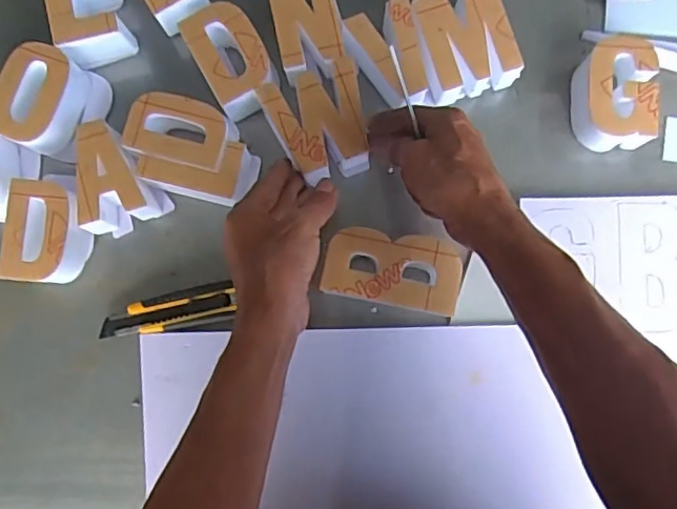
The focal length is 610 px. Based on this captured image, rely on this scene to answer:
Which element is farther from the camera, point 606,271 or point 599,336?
point 606,271

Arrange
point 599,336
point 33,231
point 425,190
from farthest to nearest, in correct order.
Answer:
point 33,231 > point 425,190 > point 599,336

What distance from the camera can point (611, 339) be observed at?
33.4 cm

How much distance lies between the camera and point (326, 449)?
51.1 centimetres

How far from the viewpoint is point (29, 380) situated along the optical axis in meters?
0.527

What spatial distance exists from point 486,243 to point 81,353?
1.163ft

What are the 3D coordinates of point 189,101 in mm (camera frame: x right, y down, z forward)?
(-123, -126, 499)

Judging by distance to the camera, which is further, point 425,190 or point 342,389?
point 342,389

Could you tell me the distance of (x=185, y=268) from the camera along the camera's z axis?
0.543 meters

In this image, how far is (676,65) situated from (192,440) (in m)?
0.509

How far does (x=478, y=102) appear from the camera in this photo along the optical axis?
0.564m

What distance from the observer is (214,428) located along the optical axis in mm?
360

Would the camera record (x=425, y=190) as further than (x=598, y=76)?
No

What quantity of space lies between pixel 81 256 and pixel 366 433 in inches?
11.44

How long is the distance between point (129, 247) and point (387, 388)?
0.850ft

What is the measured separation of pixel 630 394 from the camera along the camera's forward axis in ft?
1.051

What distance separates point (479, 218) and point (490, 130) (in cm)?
19.7

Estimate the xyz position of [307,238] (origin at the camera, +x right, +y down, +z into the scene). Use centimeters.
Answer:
(-2.1, -1.1, 41.7)

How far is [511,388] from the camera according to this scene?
499 millimetres

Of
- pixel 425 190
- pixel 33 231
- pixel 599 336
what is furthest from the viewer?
pixel 33 231

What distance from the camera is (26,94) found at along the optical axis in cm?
51.2

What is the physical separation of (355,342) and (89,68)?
0.344m

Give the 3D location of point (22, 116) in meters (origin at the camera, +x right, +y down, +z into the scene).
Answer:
(-0.268, -0.117, 0.515)
